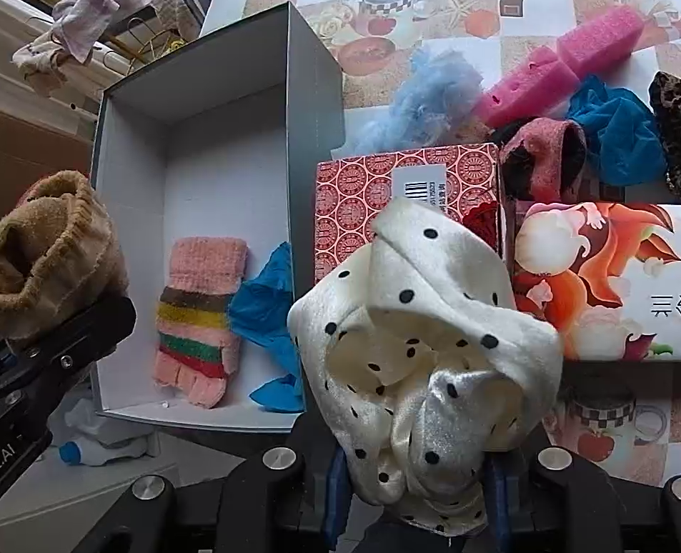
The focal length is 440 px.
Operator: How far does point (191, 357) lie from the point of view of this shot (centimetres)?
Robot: About 36 centimetres
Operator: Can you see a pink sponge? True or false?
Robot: True
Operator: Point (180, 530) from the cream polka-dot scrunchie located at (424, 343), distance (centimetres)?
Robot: About 6 centimetres
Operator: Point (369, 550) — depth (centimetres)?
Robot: About 41 centimetres
